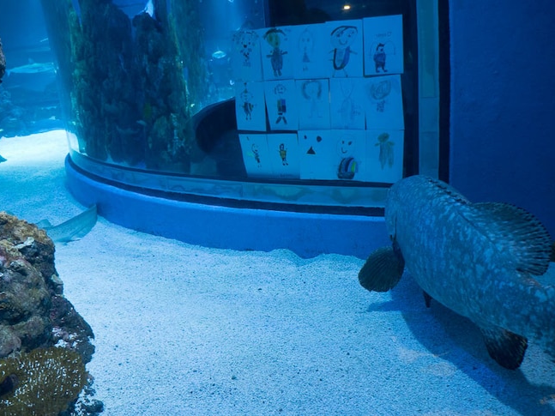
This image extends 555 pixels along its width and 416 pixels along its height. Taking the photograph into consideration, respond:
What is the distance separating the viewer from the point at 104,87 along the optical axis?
681cm

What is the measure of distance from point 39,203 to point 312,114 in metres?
6.06

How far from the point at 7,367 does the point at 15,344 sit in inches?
7.3

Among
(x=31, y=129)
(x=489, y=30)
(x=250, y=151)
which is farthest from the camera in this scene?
(x=31, y=129)

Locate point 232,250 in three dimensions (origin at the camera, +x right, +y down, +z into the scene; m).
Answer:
(-0.60, 0.56, 5.62)

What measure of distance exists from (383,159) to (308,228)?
1.20 m

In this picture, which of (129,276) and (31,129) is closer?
(129,276)

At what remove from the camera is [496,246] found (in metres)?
2.56

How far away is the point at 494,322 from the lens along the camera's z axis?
8.48 ft

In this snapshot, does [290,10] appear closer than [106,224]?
Yes

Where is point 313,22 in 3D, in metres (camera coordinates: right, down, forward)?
(0.41, -2.08, 4.74)

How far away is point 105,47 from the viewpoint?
6498 millimetres

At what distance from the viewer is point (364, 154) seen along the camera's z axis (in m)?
4.90

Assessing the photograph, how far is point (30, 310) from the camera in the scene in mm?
3107

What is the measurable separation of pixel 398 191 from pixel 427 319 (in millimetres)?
1149

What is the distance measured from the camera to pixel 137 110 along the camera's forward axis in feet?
21.0

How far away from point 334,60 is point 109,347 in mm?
3678

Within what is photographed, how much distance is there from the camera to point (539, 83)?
12.6 feet

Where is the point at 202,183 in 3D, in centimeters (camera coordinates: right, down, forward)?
(-103, -35, 593)

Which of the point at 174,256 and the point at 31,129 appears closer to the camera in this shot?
the point at 174,256

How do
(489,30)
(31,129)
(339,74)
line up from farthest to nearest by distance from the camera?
1. (31,129)
2. (339,74)
3. (489,30)

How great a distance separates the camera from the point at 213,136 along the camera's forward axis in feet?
19.1

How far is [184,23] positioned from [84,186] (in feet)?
12.1
